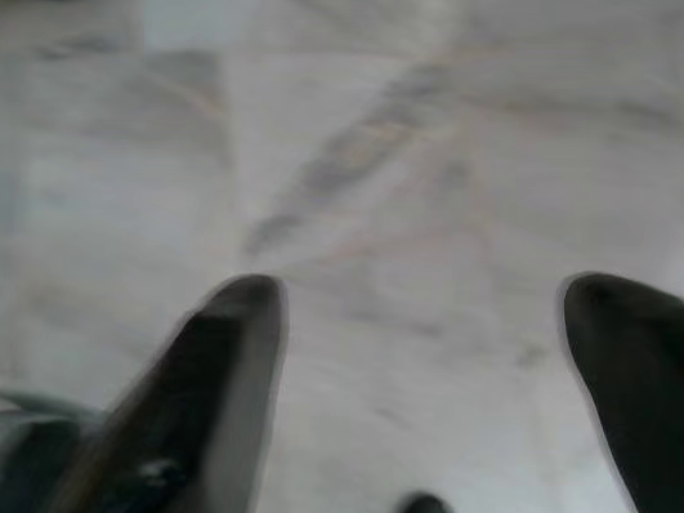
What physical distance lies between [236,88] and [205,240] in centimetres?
24.7

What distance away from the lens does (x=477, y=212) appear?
80.3 centimetres

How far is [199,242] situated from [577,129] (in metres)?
0.617

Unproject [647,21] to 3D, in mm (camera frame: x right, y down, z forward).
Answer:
(497, -383, 845)

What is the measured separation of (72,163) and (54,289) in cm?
19.8

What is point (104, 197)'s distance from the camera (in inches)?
32.07

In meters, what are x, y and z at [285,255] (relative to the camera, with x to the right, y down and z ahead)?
(-0.084, -0.002, 0.773)

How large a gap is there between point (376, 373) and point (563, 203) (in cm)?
40.1

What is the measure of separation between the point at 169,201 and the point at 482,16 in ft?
1.911

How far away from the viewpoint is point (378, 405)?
0.671m

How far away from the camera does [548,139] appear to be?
824 mm

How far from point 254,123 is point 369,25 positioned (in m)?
0.246

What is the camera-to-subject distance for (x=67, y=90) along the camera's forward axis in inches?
33.50

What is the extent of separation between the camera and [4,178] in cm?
83.1

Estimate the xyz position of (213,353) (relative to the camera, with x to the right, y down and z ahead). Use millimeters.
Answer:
(-16, 12, 65)

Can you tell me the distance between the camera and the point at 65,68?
2.820 feet

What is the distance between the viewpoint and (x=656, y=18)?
2.772 feet

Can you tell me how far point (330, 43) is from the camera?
840 mm
